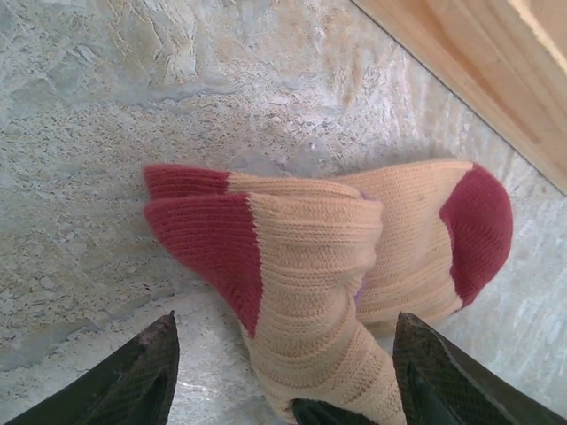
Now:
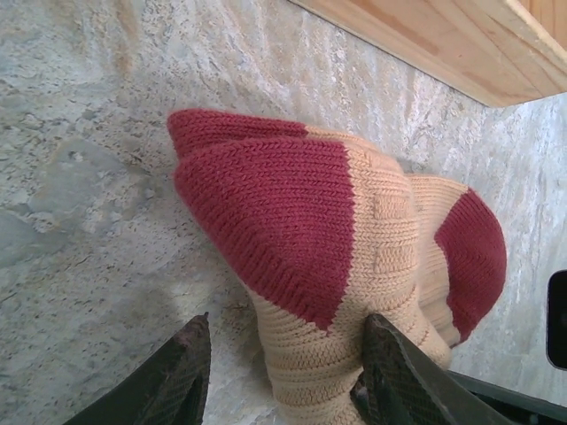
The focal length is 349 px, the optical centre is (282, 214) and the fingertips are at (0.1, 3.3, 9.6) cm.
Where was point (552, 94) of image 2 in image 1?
out of view
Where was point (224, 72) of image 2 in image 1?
[396, 119]
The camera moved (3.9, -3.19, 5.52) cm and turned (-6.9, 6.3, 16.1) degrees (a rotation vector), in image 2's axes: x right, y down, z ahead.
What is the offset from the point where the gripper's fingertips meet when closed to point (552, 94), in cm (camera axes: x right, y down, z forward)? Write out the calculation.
In image 1: out of view, so can't triangulate
Depth ≈ 19.9 cm
Right of the camera ≈ 15.6 cm
Down from the camera ≈ -6.9 cm
Offset = (right, down, depth) − fingertips = (15.6, -6.9, 19.9) − (0.1, 3.3, 9.6) = (15.5, -10.2, 10.3) cm
If I closed now, would that point be between the fingertips? no
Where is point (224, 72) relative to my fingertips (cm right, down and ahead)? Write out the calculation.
In image 1: (396, 119)
Lens distortion: small
Without the rotation = (396, 119) rotated by (6.9, -6.3, -16.1) degrees = (322, 52)
Parallax in x = 322 − 224 = 98 px
Pixels from centre = 322 − 282 = 40 px
Depth = (focal length × move right − pixels from centre × move ahead) / parallax = (349 × 3.9 − 40 × 5.52) / 98 = (1361.1 − 220.8) / 98 = 1140.3 / 98 = 11.6 cm
Right of the camera = (x − centre x) × depth / focal length = (224 − 282) × 11.6 / 349 = -1.9 cm
Down from the camera = (y − centre y) × depth / focal length = (72 − 214) × 11.6 / 349 = -4.7 cm
Offset = (right, down, depth) − fingertips = (-1.9, -4.7, 11.6) − (0.1, 3.3, 9.6) = (-2.0, -8.0, 2.0) cm
If I closed now, would that point be between the fingertips? no
